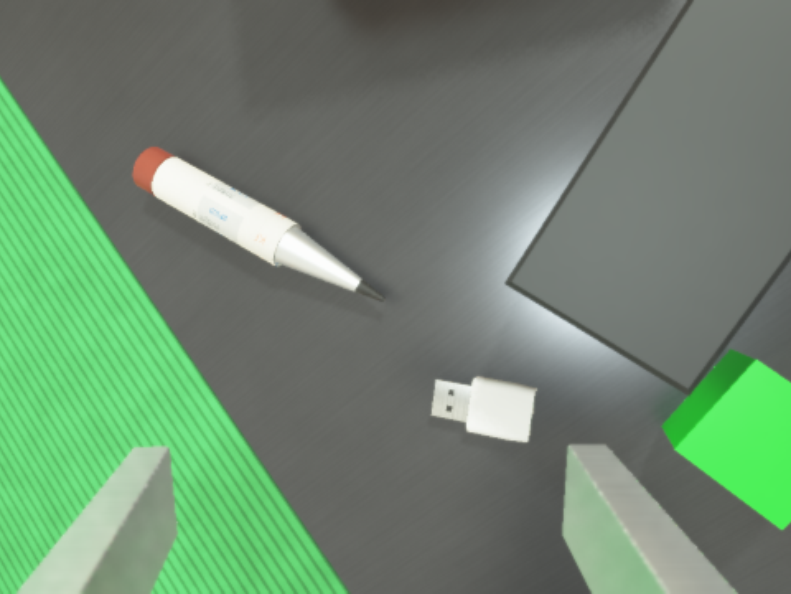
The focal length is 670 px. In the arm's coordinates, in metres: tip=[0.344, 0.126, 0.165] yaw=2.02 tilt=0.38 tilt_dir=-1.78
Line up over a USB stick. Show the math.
USB stick: pixel (486, 406)
Going straight down, the gripper lands at: (451, 407)
Offset right in the image ≈ 0.012 m
Offset up in the image ≈ 0.001 m
Image right, in the arm's axes = (cos(yaw), sin(yaw)) = (cos(2.02), sin(2.02)) = (-0.434, 0.901)
Image up, in the arm's axes = (-sin(yaw), cos(yaw)) = (-0.901, -0.434)
Move = offset right × image right + offset up × image up = 0.012 × (-0.434, 0.901) + 0.001 × (-0.901, -0.434) = (-0.006, 0.010) m
Target = tip + move = (0.344, 0.126) + (-0.006, 0.010) = (0.338, 0.136) m
Length of the move = √((-0.006)² + 0.010²) = 0.012 m
Already lined up (within 0.02 m)? 0.012 < 0.02, so yes
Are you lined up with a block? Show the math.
Block: pixel (760, 436)
Going straight down, the gripper lands at: (451, 407)
Offset right in the image ≈ 0.080 m
Offset up in the image ≈ 0.000 m
Image right, in the arm's axes = (cos(yaw), sin(yaw)) = (cos(2.02), sin(2.02)) = (-0.434, 0.901)
Image up, in the arm's axes = (-sin(yaw), cos(yaw)) = (-0.901, -0.434)
Move = offset right × image right + offset up × image up = 0.080 × (-0.434, 0.901) + 0.000 × (-0.901, -0.434) = (-0.035, 0.072) m
Target = tip + move = (0.344, 0.126) + (-0.035, 0.072) = (0.309, 0.198) m
Length of the move = √((-0.035)² + 0.072²) = 0.080 m
Lined up (within 0.02 m)? 0.080 ≥ 0.02, so no
